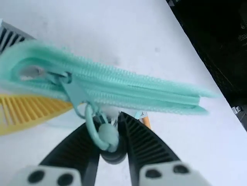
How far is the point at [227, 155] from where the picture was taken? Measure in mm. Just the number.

391

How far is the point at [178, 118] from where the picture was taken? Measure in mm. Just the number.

367

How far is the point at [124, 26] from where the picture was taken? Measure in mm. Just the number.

378

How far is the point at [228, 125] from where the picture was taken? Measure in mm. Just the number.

419

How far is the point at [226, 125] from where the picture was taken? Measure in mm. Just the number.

417

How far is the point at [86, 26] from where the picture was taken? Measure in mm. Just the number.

340

